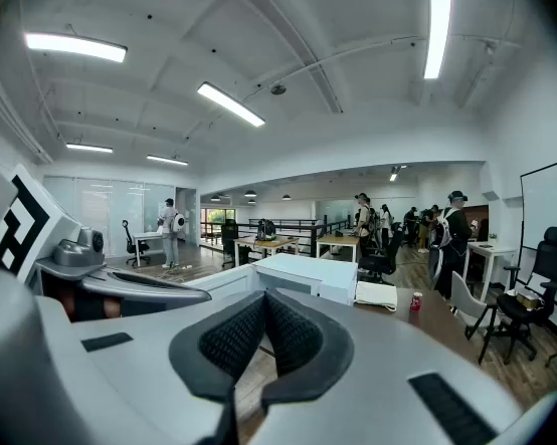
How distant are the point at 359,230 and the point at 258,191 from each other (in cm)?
355.8

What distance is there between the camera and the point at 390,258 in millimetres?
2129

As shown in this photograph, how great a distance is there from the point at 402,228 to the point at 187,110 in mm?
4717

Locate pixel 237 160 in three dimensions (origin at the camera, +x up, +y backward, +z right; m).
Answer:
(1.815, -4.094, -1.174)

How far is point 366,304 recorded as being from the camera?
28.55 inches

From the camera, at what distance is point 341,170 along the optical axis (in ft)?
9.282

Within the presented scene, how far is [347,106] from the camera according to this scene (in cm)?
249.9

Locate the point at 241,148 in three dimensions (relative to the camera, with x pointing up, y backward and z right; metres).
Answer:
(2.140, -3.980, -1.039)

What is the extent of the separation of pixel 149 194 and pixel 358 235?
5.813 meters

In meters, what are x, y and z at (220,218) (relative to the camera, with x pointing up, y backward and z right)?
(0.131, -5.061, -2.017)

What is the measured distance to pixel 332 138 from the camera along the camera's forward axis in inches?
109.99

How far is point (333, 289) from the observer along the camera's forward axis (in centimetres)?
47.4

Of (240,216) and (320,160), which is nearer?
(320,160)

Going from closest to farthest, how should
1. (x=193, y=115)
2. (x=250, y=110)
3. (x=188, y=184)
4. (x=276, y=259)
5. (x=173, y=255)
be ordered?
(x=276, y=259) < (x=250, y=110) < (x=193, y=115) < (x=173, y=255) < (x=188, y=184)

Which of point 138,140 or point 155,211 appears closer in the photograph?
point 138,140

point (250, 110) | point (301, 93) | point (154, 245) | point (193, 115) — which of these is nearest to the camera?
point (250, 110)

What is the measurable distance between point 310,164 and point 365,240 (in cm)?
198.9

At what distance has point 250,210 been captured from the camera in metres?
5.297

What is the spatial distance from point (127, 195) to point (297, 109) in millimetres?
5032

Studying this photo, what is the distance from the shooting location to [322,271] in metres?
0.610

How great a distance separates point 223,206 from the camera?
5.079 metres

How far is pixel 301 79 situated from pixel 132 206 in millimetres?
5226

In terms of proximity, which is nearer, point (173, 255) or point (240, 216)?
point (173, 255)
